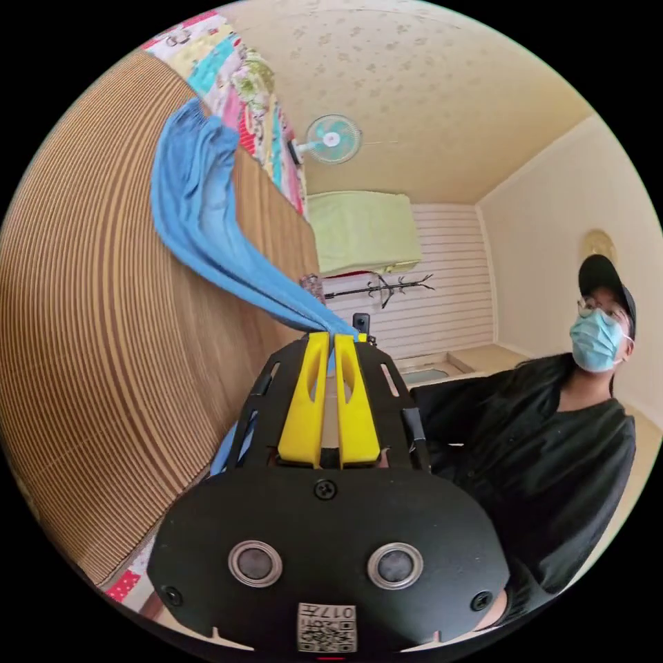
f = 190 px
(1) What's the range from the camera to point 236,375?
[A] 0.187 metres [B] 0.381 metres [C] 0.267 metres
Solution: B
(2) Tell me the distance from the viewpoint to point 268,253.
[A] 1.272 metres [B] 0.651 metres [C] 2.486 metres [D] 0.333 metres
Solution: B
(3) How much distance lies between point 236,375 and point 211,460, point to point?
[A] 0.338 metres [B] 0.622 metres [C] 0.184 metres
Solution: C
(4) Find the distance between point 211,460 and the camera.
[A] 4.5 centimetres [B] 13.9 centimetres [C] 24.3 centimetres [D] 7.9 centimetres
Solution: C
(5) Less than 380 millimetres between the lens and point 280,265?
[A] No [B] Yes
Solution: A
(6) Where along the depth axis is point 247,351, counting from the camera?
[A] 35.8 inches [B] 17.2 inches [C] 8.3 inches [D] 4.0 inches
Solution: B
